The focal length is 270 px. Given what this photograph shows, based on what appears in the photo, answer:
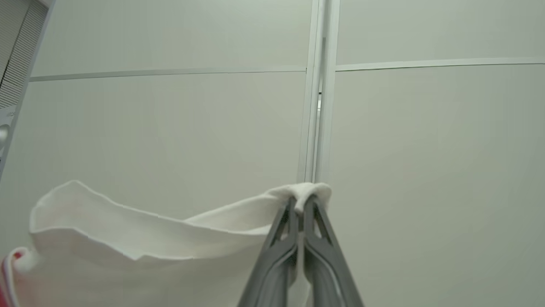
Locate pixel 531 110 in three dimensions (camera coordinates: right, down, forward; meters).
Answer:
(0.547, -0.094, 0.520)

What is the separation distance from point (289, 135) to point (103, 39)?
65.8 centimetres

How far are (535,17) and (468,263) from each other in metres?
0.569

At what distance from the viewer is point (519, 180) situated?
49.0cm

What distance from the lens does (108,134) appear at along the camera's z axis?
798 millimetres

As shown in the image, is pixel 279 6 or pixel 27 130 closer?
pixel 279 6

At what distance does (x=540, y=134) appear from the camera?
0.503 meters

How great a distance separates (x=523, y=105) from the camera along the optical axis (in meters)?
0.528

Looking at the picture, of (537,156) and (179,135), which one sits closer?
(537,156)

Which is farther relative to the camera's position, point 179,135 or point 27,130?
point 27,130

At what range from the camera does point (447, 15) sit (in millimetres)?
617

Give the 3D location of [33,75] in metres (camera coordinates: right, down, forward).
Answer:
(-0.743, -0.241, 0.905)

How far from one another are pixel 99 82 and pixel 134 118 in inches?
6.67

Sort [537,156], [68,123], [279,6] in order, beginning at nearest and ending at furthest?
1. [537,156]
2. [279,6]
3. [68,123]

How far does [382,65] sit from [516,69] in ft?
0.941

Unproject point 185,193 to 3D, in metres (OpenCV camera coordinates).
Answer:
(-0.220, 0.104, 0.699)

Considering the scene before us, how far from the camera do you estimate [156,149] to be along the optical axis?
734 millimetres

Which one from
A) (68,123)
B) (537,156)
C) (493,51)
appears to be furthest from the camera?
(68,123)

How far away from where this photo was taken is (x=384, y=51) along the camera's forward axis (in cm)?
63.7

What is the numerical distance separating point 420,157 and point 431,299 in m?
0.287

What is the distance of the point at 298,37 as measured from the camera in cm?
70.9

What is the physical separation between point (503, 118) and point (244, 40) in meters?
0.642

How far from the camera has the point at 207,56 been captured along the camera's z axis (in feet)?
2.513
